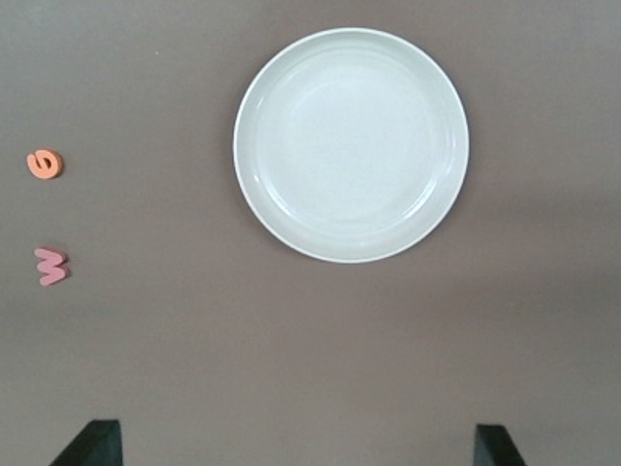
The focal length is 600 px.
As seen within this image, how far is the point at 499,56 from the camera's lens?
502 mm

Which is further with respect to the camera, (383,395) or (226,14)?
(383,395)

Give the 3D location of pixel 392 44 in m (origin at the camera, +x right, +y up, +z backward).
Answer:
(0.067, 0.154, -0.481)

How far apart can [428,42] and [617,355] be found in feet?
1.16

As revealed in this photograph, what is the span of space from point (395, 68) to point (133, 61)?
0.727ft

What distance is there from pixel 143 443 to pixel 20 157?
30.0 centimetres

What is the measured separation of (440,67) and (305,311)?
0.25 m

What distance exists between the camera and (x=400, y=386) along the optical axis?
1.927ft

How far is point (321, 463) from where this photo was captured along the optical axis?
613 mm

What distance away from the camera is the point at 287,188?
1.743 feet

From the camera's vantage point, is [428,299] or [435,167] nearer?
[435,167]

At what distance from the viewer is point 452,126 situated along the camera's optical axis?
499mm

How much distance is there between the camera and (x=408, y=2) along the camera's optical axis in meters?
0.49

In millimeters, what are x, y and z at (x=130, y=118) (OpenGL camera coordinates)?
(-155, 99, -525)

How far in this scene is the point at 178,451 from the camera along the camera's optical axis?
0.61 meters

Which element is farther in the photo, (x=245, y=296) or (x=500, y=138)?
(x=245, y=296)

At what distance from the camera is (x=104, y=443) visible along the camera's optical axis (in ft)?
0.47

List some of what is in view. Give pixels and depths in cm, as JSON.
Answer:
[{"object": "beige plate", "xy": [350, 144], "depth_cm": 52.1}]
